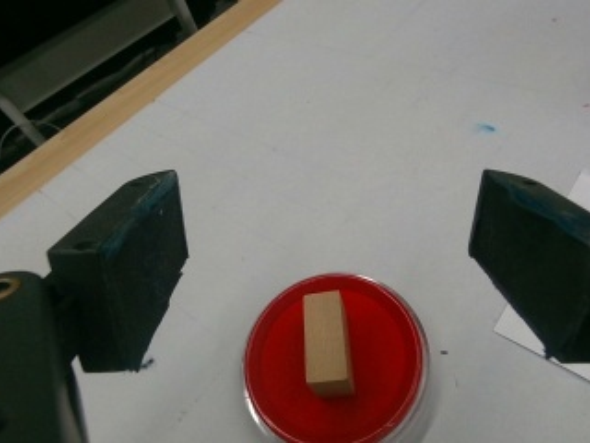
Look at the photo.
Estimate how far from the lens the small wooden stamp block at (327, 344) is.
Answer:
14.7 cm
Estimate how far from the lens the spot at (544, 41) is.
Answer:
27.9 cm
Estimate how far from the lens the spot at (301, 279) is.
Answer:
21.0 cm
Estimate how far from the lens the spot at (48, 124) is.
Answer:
145.4 cm
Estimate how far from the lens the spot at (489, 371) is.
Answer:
16.1 cm
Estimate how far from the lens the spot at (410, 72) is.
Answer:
29.5 cm
